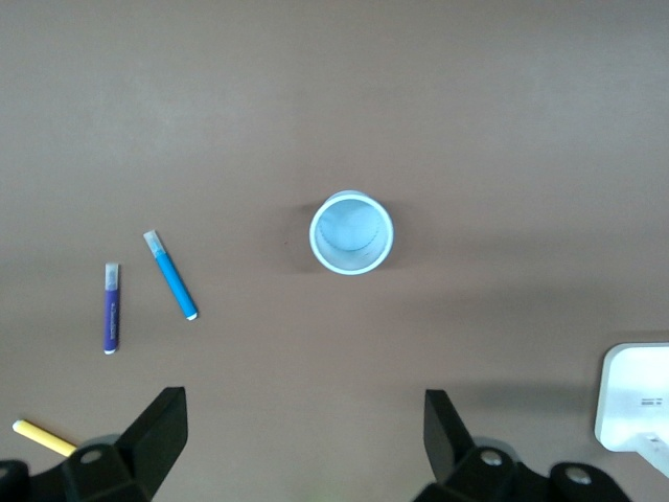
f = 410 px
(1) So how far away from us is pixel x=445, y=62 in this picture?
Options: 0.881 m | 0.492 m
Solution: 0.492 m
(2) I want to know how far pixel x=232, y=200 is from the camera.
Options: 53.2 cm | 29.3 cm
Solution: 53.2 cm
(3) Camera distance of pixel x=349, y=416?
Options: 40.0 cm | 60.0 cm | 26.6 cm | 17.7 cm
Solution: 60.0 cm
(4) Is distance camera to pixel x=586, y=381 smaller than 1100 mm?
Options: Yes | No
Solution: Yes
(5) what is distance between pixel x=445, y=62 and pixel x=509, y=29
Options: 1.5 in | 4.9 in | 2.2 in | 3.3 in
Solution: 3.3 in
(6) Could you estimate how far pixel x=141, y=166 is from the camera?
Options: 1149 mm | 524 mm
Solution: 524 mm
